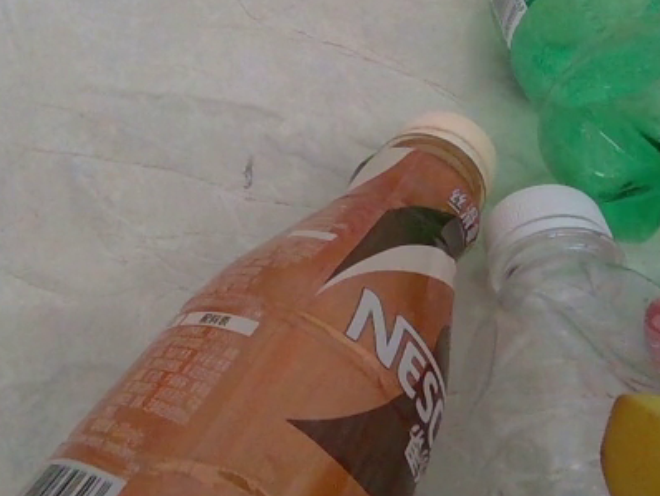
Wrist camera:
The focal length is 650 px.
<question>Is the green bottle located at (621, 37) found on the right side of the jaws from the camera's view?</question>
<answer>Yes</answer>
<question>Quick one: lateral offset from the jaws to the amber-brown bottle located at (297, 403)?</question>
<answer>Right: 0.3 centimetres</answer>
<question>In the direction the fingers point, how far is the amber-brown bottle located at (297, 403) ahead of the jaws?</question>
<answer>About 1.0 centimetres</answer>
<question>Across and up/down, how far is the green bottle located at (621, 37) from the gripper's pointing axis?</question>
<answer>Right: 9.7 centimetres and up: 3.1 centimetres</answer>
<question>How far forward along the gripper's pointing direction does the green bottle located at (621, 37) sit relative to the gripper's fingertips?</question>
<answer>About 11.2 centimetres</answer>
